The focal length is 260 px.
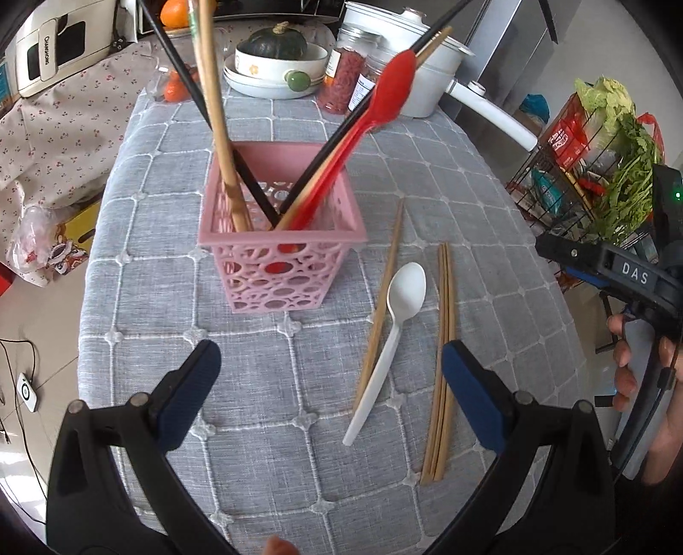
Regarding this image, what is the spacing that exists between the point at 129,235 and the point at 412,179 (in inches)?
12.89

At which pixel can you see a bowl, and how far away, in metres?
[264,70], 0.282 metres

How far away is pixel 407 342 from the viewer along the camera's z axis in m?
0.206

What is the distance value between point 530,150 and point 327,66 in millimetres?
406

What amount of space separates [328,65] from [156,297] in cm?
37.1

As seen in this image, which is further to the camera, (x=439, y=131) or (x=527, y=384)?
(x=439, y=131)

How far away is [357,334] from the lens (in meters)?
0.200

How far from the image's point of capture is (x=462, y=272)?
0.259 meters

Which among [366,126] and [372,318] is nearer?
[366,126]

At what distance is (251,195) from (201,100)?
77 mm

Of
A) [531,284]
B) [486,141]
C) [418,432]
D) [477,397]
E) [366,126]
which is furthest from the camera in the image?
[486,141]

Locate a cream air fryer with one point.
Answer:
(46,47)

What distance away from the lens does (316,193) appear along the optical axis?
14.3 cm

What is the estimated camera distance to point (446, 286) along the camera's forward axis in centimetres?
24.0

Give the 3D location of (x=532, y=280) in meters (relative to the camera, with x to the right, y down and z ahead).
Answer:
(0.282, 0.017, 0.285)

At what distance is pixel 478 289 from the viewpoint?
25.4cm

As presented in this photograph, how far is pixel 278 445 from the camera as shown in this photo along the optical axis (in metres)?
0.145

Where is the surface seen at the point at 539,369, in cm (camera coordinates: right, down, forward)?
(24.4, 11.7, 21.6)

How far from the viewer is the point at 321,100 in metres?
0.344
